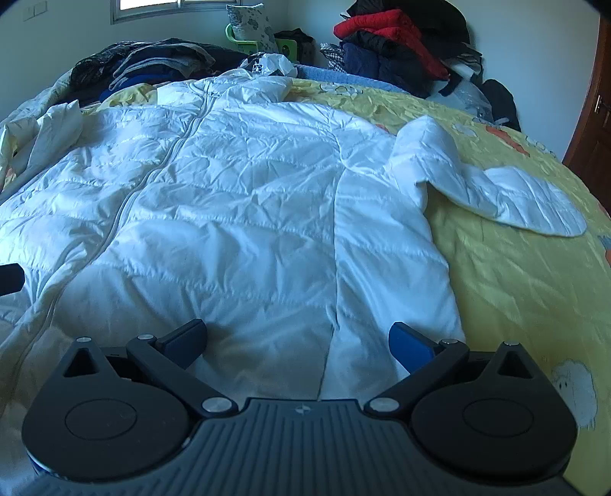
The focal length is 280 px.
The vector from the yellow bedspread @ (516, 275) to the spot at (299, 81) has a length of 65.2 cm.
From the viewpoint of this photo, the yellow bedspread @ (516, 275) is 20.5 cm away.
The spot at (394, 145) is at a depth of 30.0 cm.
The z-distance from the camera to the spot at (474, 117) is 58.9 cm.
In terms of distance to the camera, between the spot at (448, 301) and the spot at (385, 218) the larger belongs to the spot at (385, 218).
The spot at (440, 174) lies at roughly 22.2 cm from the camera.
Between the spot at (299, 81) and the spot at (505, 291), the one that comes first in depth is the spot at (505, 291).
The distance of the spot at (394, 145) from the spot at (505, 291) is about 20.1 cm.
